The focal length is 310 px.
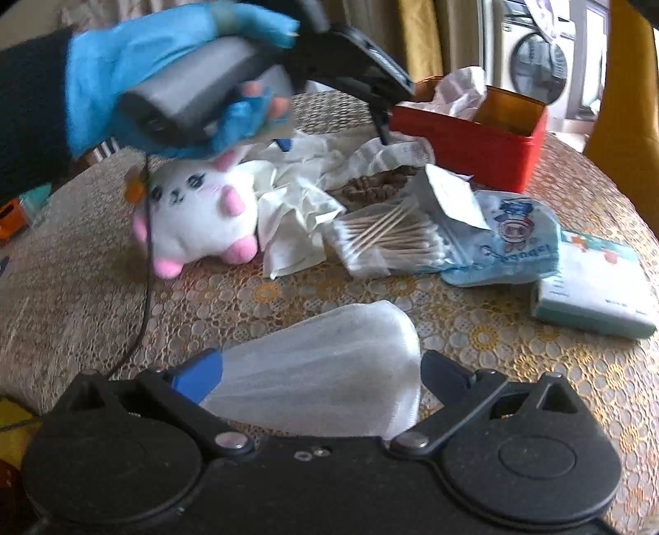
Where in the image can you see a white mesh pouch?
(321,371)

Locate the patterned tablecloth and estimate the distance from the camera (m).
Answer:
[515,338], 0.170 m

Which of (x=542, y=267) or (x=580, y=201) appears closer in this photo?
(x=542, y=267)

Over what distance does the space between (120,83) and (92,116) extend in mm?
19

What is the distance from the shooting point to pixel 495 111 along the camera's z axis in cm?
33.3

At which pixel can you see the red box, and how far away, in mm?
(474, 136), 235 mm

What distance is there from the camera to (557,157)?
0.992 ft

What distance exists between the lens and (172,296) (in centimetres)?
24.1

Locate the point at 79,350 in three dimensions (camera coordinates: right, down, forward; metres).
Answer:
(-0.240, 0.068, 0.222)

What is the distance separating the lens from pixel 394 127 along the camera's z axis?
291mm

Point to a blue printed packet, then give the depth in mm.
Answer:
(511,239), 194 mm

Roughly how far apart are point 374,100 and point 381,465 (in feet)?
0.774

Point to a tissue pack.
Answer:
(593, 288)

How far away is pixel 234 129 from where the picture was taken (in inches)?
5.24

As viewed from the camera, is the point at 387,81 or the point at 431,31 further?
the point at 431,31

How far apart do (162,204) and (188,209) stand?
22 mm

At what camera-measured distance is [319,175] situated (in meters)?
0.284

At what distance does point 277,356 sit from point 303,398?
0.089 ft

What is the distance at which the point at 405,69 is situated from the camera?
1196 mm

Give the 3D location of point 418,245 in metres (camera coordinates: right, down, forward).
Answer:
(0.064, -0.025, 0.203)

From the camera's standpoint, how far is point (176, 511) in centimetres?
3.7

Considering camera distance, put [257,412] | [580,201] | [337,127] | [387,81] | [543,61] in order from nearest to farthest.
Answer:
[257,412] < [387,81] < [580,201] < [337,127] < [543,61]

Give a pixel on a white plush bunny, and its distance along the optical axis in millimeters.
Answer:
(198,214), 206 millimeters
